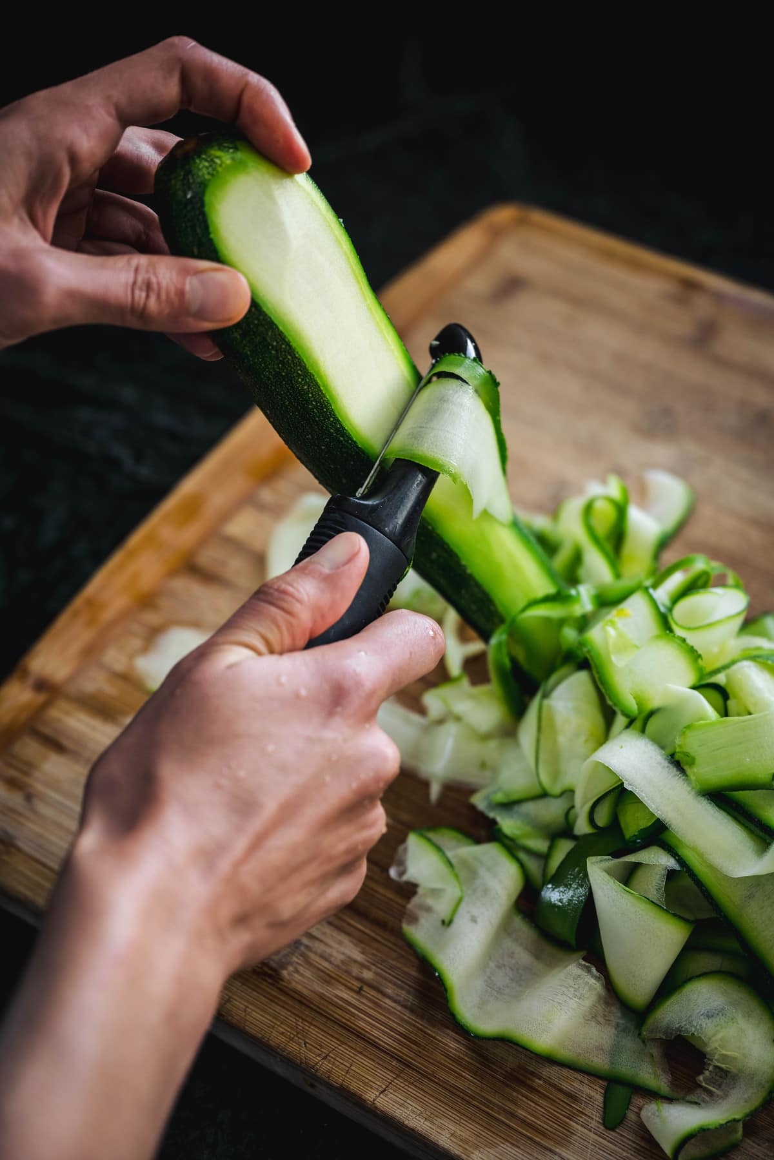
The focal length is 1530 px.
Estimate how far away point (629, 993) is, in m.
0.52
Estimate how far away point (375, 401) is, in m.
0.53
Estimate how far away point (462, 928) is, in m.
0.53
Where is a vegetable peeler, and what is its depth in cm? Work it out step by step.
Position in the image: (384, 510)
Endpoints: (331, 643), (456, 323)
Apparent span = sqrt((456 - 331)**2 + (643 - 323)**2) = 344 px
Physical span ~ 11.0 cm
Depth = focal length * physical span / apparent span = 1530 * 11.0 / 344 = 48.9 cm
